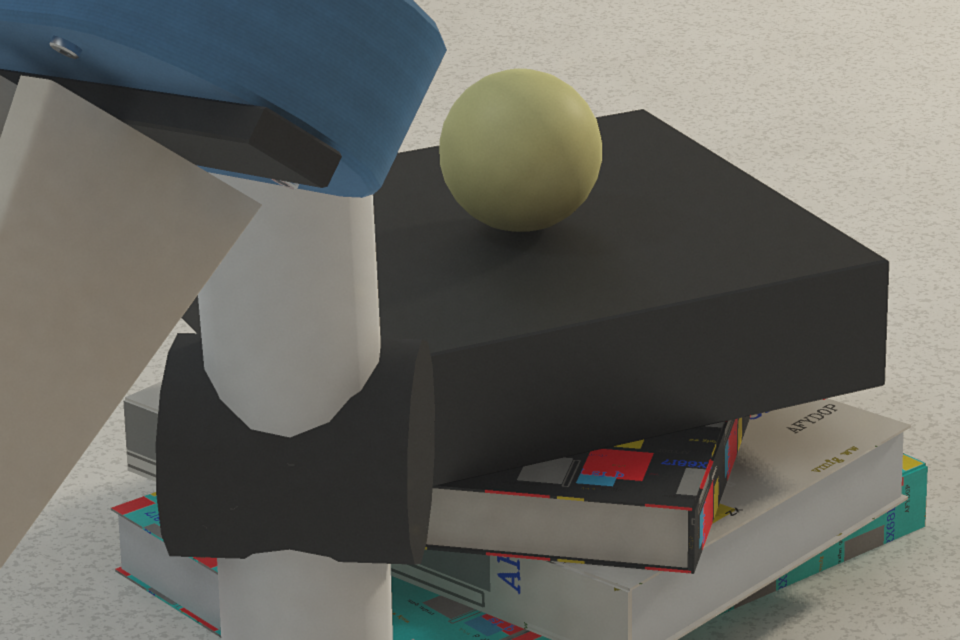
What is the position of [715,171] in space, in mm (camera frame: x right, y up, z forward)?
(86, 54, 1190)

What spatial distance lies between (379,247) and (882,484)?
19.8 centimetres

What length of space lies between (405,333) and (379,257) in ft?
0.22

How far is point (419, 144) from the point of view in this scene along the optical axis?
5.220ft

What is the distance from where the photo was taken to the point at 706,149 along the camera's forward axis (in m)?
1.21

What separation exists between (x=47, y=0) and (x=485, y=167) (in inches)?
24.51

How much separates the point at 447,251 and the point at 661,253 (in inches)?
2.91

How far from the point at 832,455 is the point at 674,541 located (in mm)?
104

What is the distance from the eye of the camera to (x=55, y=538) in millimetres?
1205

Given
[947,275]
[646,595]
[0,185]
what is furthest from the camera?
[947,275]

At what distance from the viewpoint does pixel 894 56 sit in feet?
5.59

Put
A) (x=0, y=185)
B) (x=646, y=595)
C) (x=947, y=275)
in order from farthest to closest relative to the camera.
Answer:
(x=947, y=275) > (x=646, y=595) > (x=0, y=185)

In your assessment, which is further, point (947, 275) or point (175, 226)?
point (947, 275)

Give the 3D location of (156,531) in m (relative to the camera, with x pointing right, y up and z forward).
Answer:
(-0.115, -0.075, 1.152)

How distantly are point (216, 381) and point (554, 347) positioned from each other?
0.17 m

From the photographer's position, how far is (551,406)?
1069 millimetres

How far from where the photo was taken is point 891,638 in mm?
1125

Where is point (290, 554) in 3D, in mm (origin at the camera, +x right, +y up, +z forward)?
(-55, -68, 936)

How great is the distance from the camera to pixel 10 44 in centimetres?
51.7

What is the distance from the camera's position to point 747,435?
1.15 meters

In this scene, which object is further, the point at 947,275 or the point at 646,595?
the point at 947,275

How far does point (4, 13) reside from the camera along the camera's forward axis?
49.8 centimetres

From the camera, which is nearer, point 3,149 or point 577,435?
point 3,149
